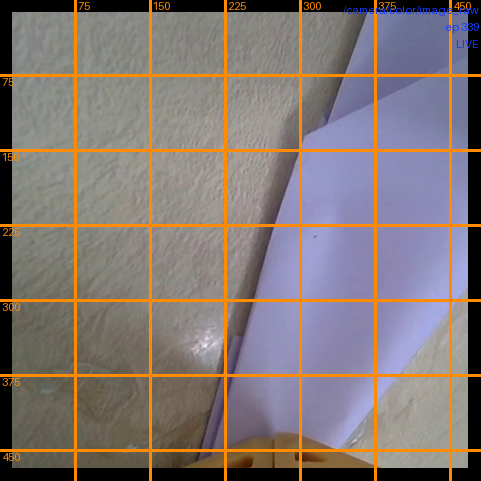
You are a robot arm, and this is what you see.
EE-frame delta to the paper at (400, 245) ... right by 2.5 cm, up by 4.0 cm and forward by 1.5 cm
